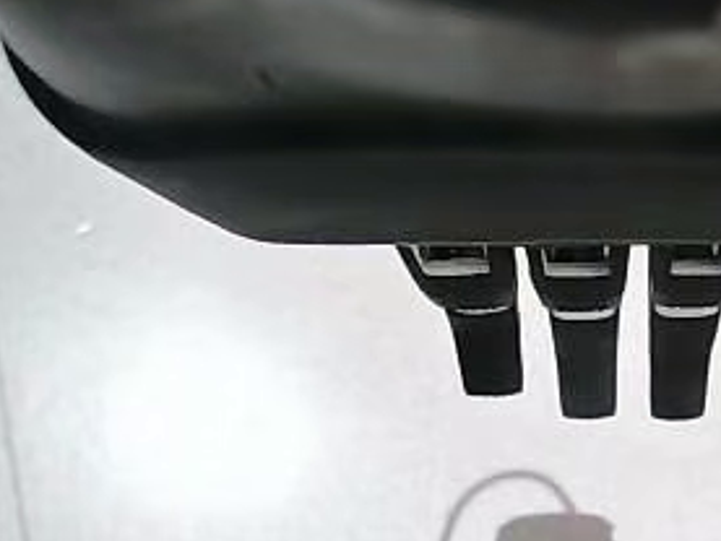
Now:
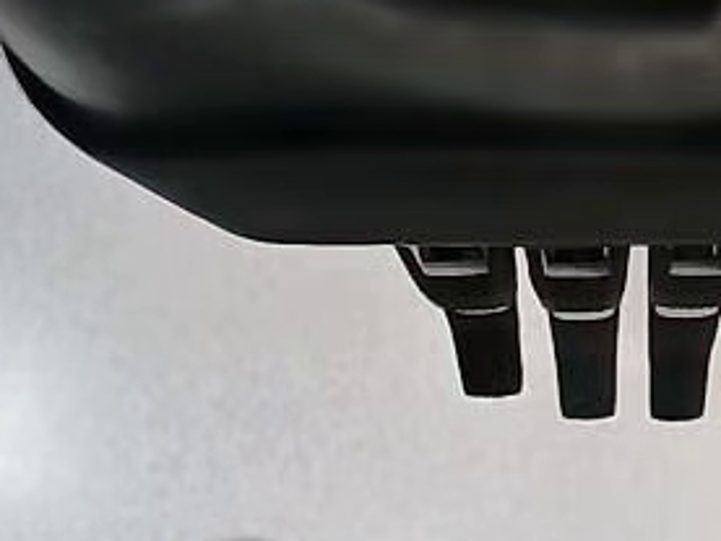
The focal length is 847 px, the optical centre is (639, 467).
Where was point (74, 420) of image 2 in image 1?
[339, 369]
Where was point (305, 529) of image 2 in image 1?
[559, 437]
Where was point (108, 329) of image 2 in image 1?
[348, 279]
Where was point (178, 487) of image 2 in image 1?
[439, 416]
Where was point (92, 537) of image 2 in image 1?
[377, 472]
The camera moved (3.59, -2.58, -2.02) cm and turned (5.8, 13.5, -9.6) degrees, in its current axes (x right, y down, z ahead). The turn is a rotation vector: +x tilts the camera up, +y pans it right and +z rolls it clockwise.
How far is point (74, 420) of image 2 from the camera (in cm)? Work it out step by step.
In image 1: (339, 369)
Lens distortion: small
Without the rotation = (339, 369) rotated by (-5.8, -13.5, 9.6) degrees = (111, 377)
Disparity in y = 377 − 420 = -43 px
Pixels from centre = 377 − 467 = -90 px
Depth = (focal length × move down − pixels from centre × move ahead) / disparity = (847 × (-2.58) − (-90) × (-2.02)) / (-43) = (-2185.26 − 181.8) / (-43) = -2367.06 / (-43) = 55.0 cm
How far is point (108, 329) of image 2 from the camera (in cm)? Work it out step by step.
In image 1: (348, 279)
Lens distortion: small
Without the rotation = (348, 279) rotated by (-5.8, -13.5, 9.6) degrees = (144, 284)
Disparity in y = 284 − 329 = -45 px
Pixels from centre = 284 − 467 = -183 px
Depth = (focal length × move down − pixels from centre × move ahead) / disparity = (847 × (-2.58) − (-183) × (-2.02)) / (-45) = (-2185.26 − 369.66) / (-45) = -2554.92 / (-45) = 56.8 cm
